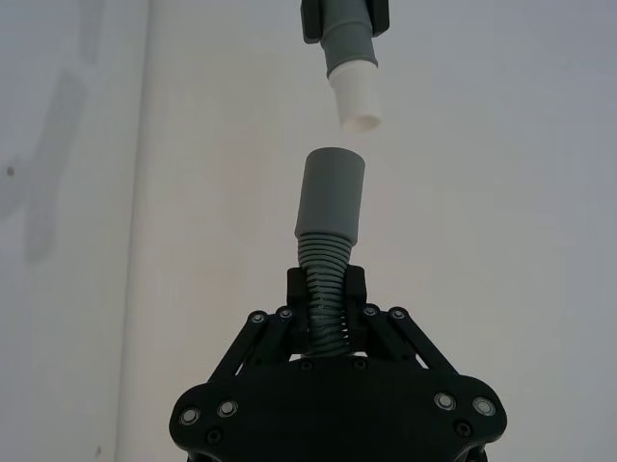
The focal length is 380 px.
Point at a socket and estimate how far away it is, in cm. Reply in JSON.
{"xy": [333, 191], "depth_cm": 16.3}
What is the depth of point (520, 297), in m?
0.44
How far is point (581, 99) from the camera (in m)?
0.45
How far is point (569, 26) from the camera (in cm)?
45.4
